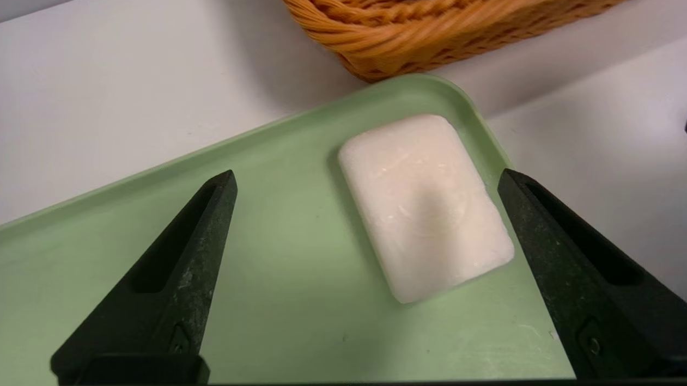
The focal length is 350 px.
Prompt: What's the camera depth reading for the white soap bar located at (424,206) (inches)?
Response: 6.5 inches

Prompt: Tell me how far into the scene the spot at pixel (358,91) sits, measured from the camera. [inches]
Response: 8.2 inches

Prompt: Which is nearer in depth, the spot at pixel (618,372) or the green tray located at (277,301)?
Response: the spot at pixel (618,372)

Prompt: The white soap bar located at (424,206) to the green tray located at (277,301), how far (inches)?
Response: 3.5 inches

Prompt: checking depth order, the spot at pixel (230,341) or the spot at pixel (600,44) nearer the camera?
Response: the spot at pixel (230,341)

